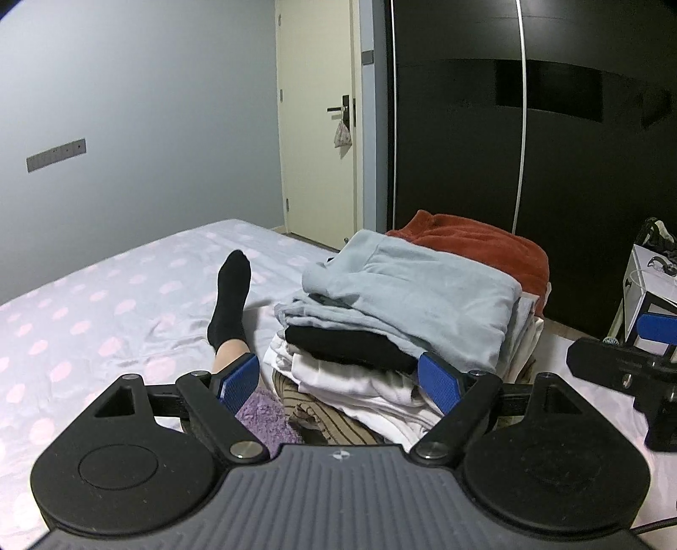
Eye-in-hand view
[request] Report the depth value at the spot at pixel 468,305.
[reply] 29.8 cm
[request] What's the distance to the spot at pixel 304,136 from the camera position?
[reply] 209.4 cm
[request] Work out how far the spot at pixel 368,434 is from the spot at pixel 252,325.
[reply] 39.3 cm
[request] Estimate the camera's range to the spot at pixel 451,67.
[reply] 131.3 cm
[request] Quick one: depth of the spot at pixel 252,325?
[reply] 62.9 cm
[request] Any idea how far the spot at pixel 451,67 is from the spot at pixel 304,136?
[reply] 113.9 cm
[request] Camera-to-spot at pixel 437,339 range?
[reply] 24.2 cm
